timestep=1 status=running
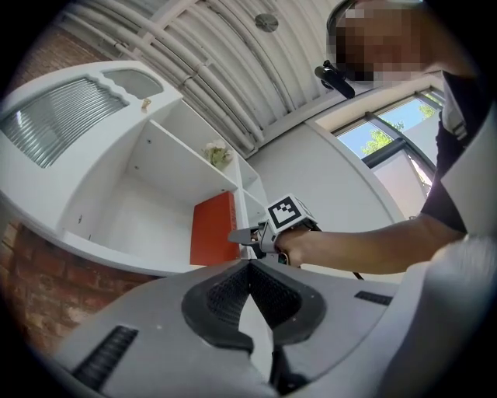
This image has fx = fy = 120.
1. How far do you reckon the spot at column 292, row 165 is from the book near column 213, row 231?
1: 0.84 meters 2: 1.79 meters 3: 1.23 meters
3
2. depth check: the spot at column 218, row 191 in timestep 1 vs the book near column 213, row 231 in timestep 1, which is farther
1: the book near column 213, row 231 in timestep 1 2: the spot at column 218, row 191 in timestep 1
2
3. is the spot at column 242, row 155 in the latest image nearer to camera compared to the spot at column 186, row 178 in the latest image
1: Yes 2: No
2
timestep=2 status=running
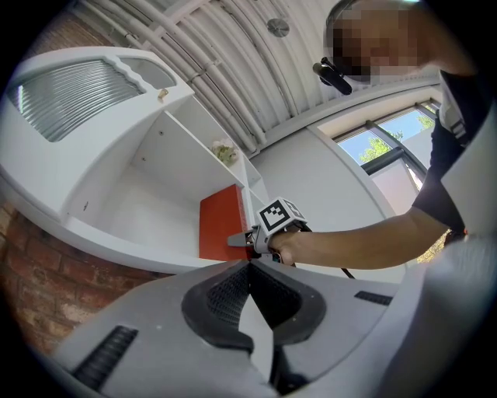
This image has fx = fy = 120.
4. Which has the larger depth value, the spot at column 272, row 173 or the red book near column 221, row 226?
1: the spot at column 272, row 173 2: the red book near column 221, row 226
1
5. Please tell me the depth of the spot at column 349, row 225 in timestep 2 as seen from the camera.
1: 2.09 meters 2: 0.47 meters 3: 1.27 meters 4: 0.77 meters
4
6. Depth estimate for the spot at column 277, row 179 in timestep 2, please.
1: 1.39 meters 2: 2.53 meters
1
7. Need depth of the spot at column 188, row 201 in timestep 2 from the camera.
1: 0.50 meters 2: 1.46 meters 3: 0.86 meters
1
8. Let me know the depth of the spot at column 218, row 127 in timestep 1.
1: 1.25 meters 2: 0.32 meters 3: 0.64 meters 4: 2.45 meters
1
